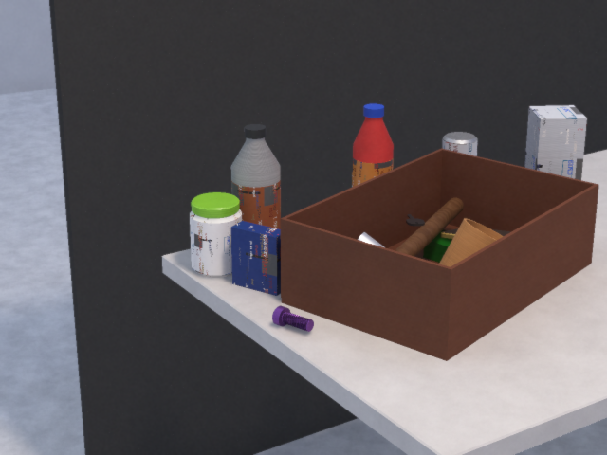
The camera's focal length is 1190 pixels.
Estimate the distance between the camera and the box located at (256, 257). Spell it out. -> One hundred sixty centimetres
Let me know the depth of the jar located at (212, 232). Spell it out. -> One hundred sixty-three centimetres
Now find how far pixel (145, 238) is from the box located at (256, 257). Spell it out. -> Fifty-three centimetres
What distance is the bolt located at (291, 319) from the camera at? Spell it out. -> One hundred fifty centimetres
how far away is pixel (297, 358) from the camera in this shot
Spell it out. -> One hundred forty-five centimetres
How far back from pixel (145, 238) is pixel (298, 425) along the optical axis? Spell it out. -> Thirty-four centimetres
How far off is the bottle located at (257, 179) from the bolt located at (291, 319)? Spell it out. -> Twenty-five centimetres
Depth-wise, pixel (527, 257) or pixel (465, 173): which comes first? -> Pixel (527, 257)
